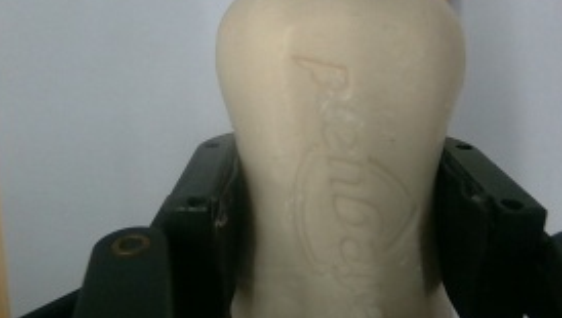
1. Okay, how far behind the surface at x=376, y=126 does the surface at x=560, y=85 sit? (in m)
around 0.185 m
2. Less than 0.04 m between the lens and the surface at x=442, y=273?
nope
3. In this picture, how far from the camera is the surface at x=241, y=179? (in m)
around 0.080 m
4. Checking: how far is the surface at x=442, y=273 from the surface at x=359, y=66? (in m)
around 0.040 m
